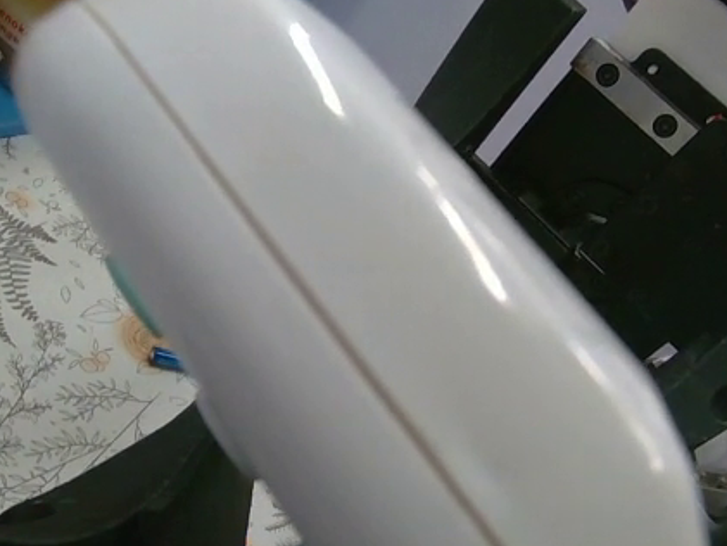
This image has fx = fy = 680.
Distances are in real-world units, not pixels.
The spot at (x=439, y=11) and the spot at (x=639, y=351) sit about 58 cm from each other.
In camera coordinates, the spot at (x=639, y=351) has a depth of 18 cm.
A string stretched from the spot at (x=97, y=391) to the spot at (x=724, y=227) would measure 31 cm.
The distance from the spot at (x=698, y=49) to the spot at (x=670, y=363) is 8 cm.
The z-distance from the camera to the spot at (x=670, y=363) is 17 cm.
The spot at (x=439, y=11) is at a depth of 69 cm.
